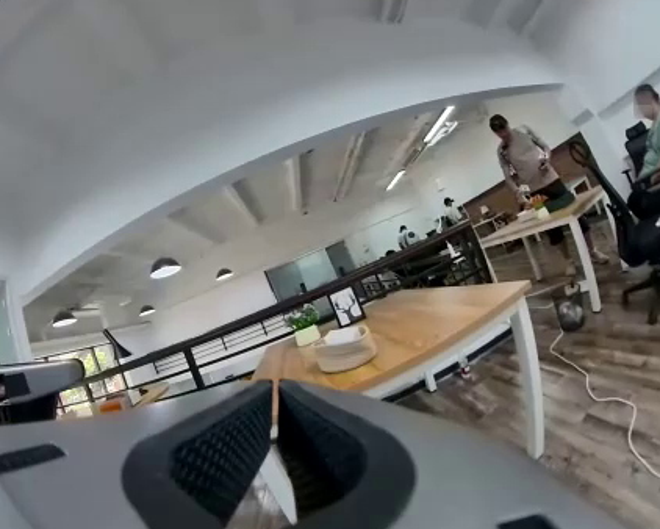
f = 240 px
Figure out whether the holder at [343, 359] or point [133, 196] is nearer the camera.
the holder at [343, 359]
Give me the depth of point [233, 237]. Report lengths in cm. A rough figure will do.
686 centimeters
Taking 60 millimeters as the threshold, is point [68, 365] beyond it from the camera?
yep
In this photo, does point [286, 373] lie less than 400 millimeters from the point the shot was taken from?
nope
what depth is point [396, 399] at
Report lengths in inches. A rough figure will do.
65 inches
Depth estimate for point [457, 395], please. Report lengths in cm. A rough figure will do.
143 centimeters
